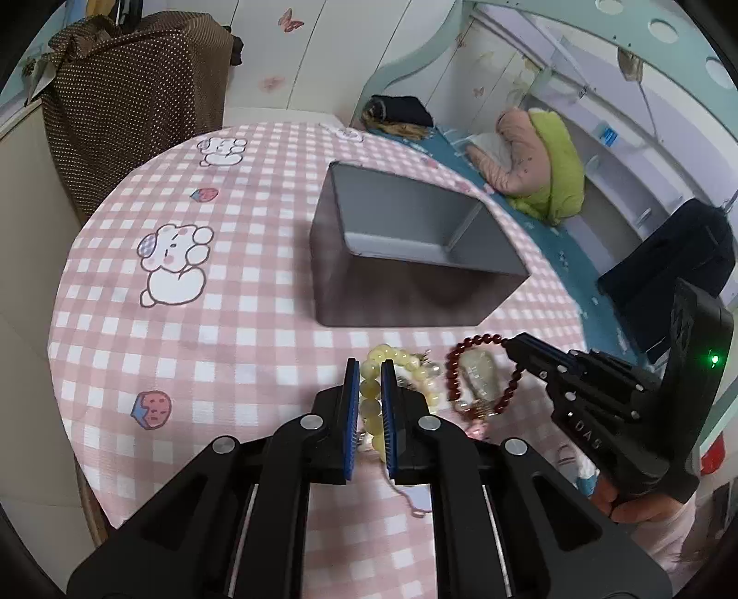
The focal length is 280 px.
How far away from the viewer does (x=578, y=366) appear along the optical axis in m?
0.15

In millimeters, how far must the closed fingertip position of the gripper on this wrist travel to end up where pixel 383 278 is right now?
50

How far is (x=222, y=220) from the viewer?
20.6 centimetres

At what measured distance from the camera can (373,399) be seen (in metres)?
0.13

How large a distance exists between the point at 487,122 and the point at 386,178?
1.98 m

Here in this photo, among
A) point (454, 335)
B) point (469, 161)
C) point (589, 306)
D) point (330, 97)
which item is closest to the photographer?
point (454, 335)

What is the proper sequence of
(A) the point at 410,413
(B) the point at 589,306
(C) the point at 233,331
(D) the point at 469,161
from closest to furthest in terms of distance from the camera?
(A) the point at 410,413 < (C) the point at 233,331 < (B) the point at 589,306 < (D) the point at 469,161

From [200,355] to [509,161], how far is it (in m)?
1.58

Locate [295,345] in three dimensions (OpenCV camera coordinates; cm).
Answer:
(-4.5, 3.0, 16.8)

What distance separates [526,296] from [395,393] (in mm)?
264

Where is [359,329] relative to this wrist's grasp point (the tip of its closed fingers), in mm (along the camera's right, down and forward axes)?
(-7, -13, 61)

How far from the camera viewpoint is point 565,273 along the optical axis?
107.1 centimetres

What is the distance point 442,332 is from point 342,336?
81 millimetres

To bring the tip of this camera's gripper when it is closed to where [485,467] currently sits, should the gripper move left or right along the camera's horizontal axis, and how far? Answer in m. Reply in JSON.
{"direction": "right", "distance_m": 0.032}

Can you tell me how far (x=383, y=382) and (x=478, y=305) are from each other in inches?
4.95

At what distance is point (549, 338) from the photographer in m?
0.26

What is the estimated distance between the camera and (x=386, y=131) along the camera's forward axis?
1.22 meters

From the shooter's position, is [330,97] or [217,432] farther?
[330,97]

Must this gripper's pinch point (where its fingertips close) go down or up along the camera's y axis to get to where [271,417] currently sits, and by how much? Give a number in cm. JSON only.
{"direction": "down", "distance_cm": 3.1}

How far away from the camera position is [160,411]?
11.2 centimetres

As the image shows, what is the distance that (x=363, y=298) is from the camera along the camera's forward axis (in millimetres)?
164

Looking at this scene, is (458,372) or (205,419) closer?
(205,419)

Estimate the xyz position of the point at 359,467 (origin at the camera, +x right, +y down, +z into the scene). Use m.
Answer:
(-0.006, 0.094, 0.136)

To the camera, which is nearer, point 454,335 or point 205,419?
point 205,419

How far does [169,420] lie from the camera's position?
0.368 ft

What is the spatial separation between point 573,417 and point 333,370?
143 mm

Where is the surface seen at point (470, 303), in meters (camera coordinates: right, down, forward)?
(0.073, 0.005, 0.196)
